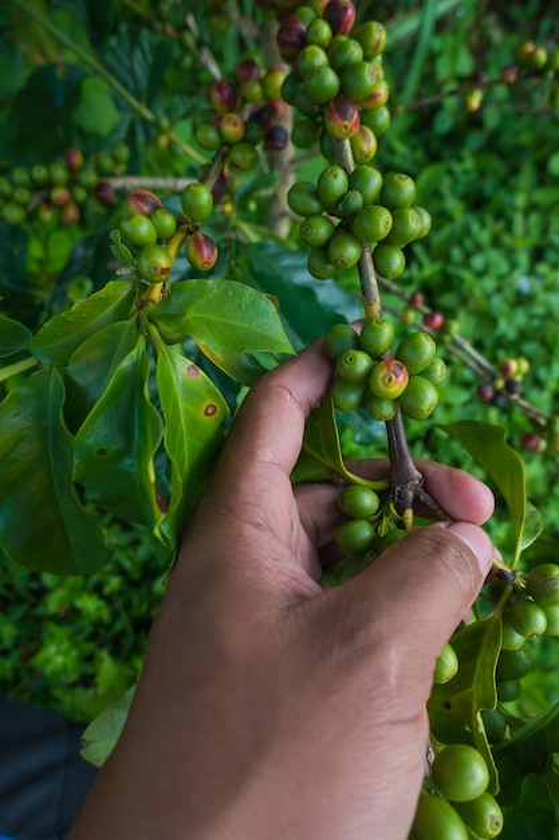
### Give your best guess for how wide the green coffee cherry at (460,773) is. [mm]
about 15 mm

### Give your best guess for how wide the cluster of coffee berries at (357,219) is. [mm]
about 45 mm

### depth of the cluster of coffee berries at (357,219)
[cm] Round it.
about 30 cm

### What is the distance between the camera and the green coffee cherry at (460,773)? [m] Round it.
about 0.26 m

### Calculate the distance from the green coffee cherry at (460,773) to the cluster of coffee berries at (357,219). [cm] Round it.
about 17 cm

